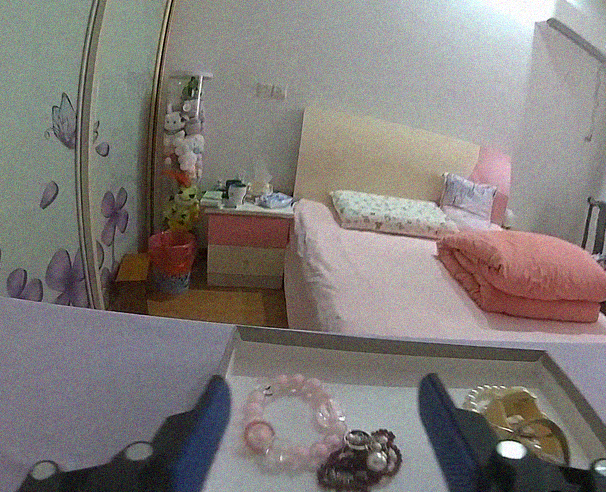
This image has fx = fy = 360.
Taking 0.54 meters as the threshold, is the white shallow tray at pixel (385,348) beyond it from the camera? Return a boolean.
False
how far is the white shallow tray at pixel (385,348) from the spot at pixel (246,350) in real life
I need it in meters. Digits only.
0.13
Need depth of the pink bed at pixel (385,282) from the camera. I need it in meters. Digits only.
1.25
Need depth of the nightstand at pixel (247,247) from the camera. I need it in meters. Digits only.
1.93
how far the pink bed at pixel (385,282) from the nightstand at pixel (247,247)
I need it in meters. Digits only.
0.91
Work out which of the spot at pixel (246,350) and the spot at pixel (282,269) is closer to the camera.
spot at pixel (246,350)
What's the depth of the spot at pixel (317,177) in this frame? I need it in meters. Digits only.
2.12
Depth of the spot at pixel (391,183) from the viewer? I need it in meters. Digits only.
2.17
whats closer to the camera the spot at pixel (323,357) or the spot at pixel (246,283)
spot at pixel (323,357)
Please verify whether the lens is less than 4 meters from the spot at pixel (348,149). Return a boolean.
True
